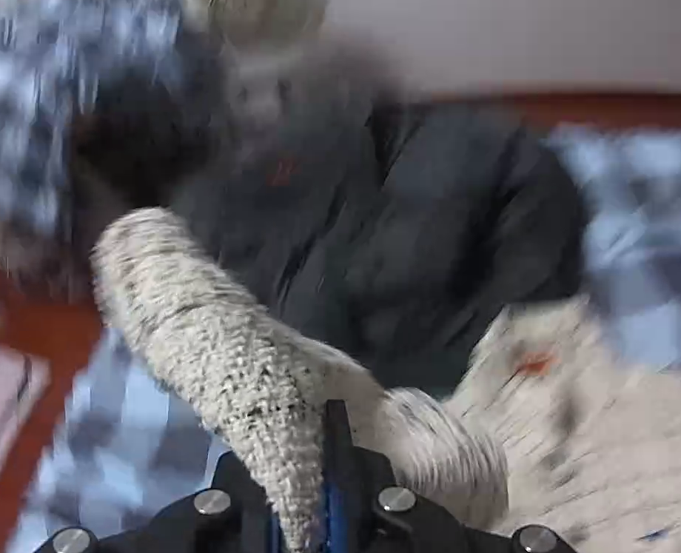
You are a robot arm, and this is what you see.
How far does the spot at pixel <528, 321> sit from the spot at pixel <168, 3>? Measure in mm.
about 1256 mm
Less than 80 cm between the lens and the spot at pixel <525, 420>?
yes
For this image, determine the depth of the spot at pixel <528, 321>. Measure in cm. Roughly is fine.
about 39 cm
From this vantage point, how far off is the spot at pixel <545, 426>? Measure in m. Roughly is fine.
about 0.35 m
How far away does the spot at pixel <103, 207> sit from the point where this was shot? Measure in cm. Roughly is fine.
about 129 cm
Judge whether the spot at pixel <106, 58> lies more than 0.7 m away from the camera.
yes
